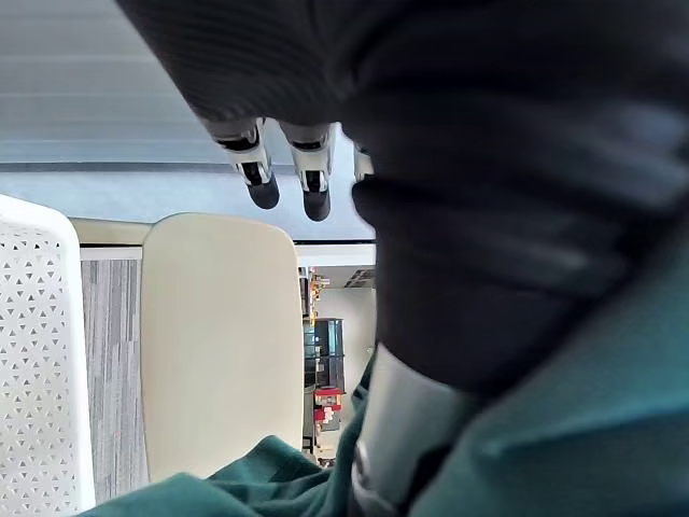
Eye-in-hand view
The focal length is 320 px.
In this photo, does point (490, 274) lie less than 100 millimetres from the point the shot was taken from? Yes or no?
Yes
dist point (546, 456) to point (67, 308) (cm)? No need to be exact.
About 35 centimetres
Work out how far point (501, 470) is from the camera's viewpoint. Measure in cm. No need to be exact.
About 5 centimetres
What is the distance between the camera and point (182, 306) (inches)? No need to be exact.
About 15 inches
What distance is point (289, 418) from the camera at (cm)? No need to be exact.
About 45 centimetres
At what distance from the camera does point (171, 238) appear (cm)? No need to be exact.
About 37 centimetres
